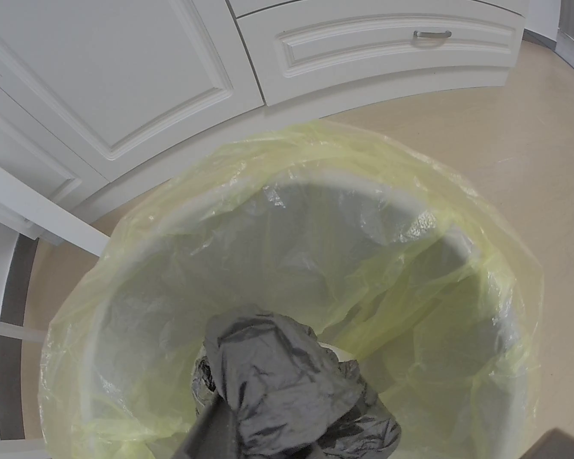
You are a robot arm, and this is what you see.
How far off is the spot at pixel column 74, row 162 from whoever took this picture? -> 0.348 metres
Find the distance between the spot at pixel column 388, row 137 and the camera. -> 0.454 metres
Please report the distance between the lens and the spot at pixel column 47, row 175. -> 0.326 metres
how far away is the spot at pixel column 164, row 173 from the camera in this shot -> 0.495 metres
